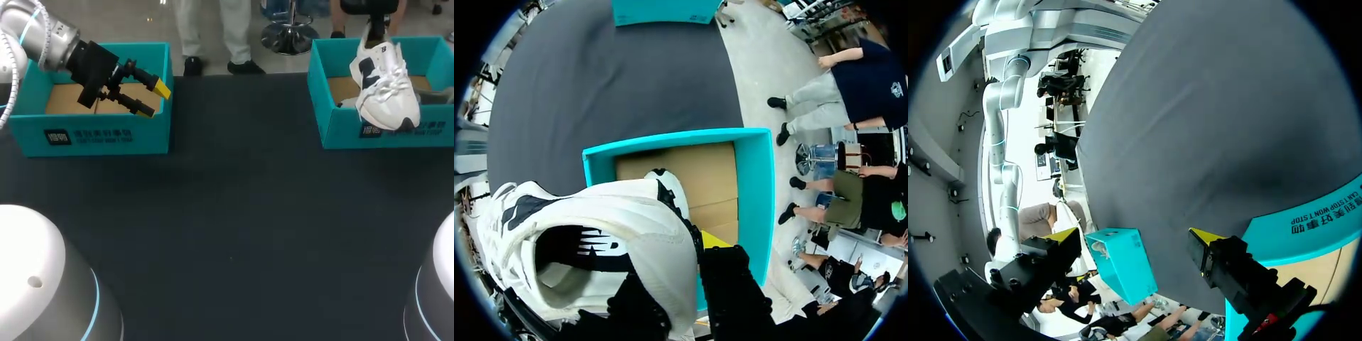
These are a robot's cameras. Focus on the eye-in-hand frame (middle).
Find the distance between the open teal shoebox at pixel (756, 192) and the camera. In centimeters, please.
Approx. 28.5 cm.
Quick one: depth of the surface at (748, 152) in centimeters?
Approx. 30.1 cm.
Is the surface at (648, 163) at less than 60 cm from the camera? Reply YES or NO.
YES.
Please identify which of the surface at (666, 141) and the dark table at pixel (591, 90) is nearest the camera.
The surface at (666, 141).
What distance separates the surface at (761, 180) from the camera in centimeters?
Approx. 26.3 cm.
I need to know if the surface at (812, 191) is closer than 60 cm to the camera. Reply YES or NO.
NO.
